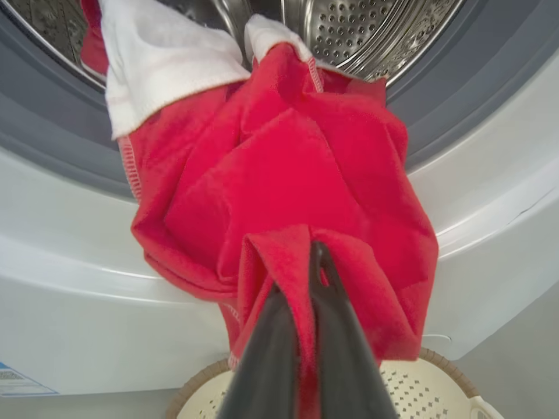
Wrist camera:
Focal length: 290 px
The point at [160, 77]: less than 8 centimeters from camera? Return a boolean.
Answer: false
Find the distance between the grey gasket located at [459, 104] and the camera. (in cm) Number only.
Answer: 13.3
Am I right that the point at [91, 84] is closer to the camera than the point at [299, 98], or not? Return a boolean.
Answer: false
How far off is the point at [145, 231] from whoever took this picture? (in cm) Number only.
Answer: 14.3
